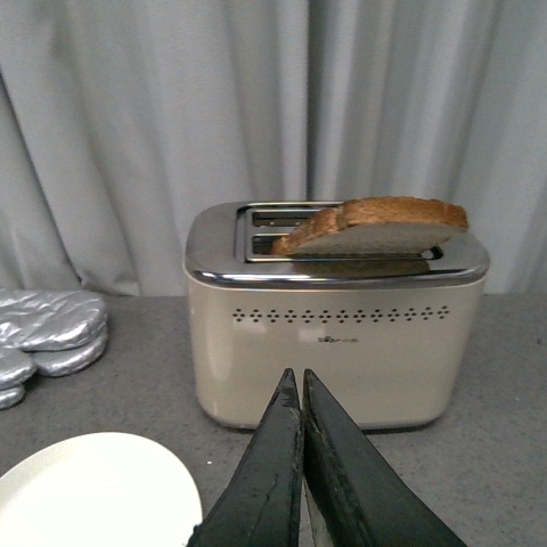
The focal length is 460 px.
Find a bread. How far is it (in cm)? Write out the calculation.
Position in the image: (370, 225)
Edges: (298, 226), (467, 226)
Size in pixels = 467 - 298 = 169 px
True size: about 11.0 cm
Depth = focal length * true size / size in pixels = 460 * 11.0 / 169 = 29.9 cm
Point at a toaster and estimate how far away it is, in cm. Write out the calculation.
Position in the image: (378, 324)
Edges: (189, 315), (474, 315)
Size in pixels = 474 - 189 = 285 px
True size: about 23.3 cm
Depth = focal length * true size / size in pixels = 460 * 23.3 / 285 = 37.6 cm
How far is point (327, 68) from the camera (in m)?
0.506
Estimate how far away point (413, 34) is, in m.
0.513
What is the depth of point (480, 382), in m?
0.494
